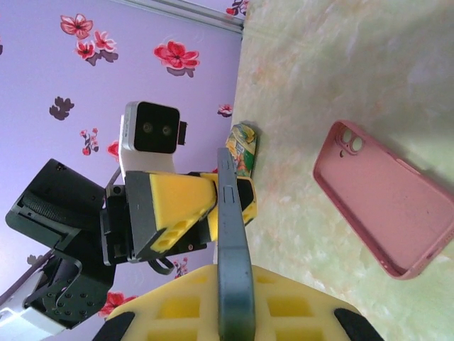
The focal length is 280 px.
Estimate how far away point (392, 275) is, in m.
0.21
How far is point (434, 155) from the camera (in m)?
0.20
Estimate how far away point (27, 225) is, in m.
0.25
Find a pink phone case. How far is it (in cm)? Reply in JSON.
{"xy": [401, 213], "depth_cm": 21.4}
